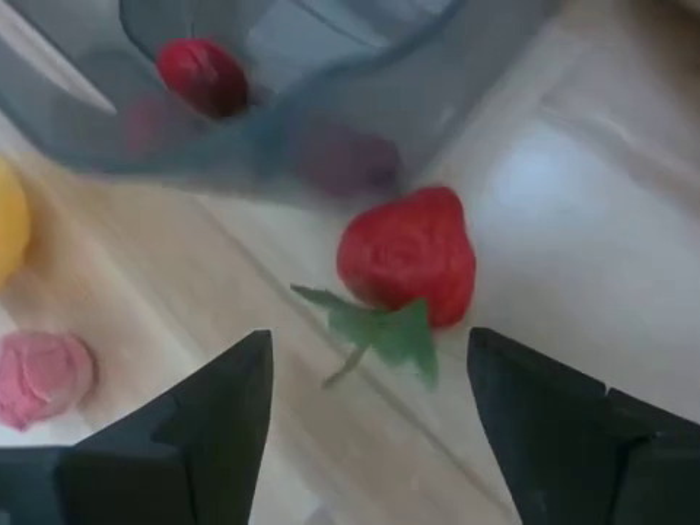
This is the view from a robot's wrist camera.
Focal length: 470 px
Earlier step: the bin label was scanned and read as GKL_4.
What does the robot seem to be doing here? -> It seems to be picking up small objects from the table, perhaps to put them in the clear container.
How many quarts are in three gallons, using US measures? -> There are 12 quarts in three US gallons.
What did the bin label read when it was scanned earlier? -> The bin label read GKL_4.
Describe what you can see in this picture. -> A red strawberry-like object with a green leafy top lies on a pale wood-look surface between two dark gripper fingers, with a bluish see-through container holding a red item behind it and pink and yellow objects at the left.
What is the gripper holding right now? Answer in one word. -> Nothing
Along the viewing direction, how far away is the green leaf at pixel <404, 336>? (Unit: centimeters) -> approx. 11.7 centimeters
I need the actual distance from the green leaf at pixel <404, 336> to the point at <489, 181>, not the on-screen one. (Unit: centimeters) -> approx. 4.4 centimeters
